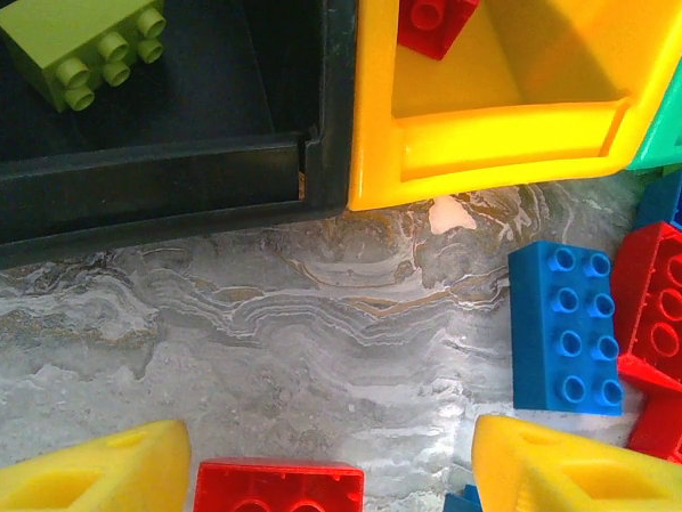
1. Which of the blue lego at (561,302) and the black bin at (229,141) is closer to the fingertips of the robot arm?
the black bin
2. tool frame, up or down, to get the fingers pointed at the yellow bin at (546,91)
up
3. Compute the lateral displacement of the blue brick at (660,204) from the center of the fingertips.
14.8 cm to the right
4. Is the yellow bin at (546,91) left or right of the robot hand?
right
